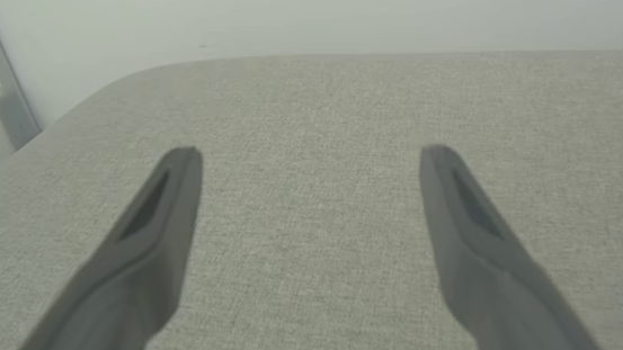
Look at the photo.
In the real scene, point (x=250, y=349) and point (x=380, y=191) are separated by 11.2 cm, point to point.
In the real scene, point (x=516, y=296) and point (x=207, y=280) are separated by 22.1 cm, point to point.
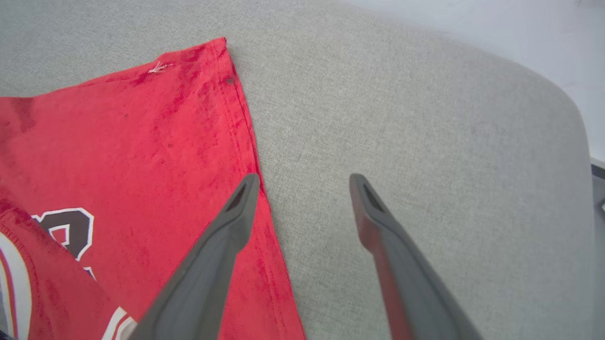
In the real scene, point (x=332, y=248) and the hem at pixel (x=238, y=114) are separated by 15.4 cm, point to point.
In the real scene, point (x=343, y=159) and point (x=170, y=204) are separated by 16.1 cm, point to point.
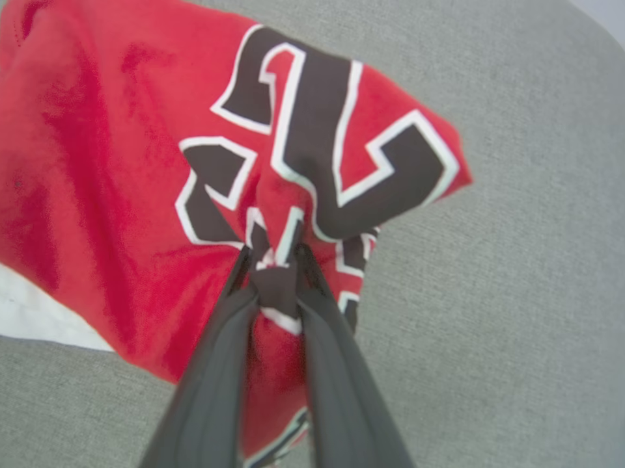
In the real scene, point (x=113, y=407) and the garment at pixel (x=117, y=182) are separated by 11.0 cm, point to point.
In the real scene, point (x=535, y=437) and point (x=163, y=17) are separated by 27.9 cm, point to point.
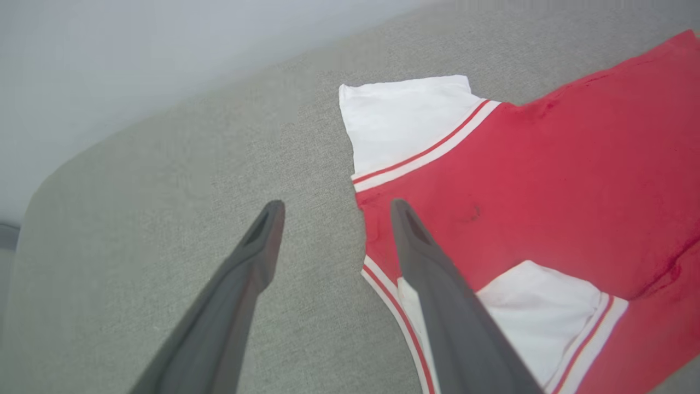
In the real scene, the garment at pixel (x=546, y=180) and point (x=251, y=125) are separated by 31.1 cm, point to point.
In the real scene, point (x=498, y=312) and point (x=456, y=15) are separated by 37.1 cm, point to point.
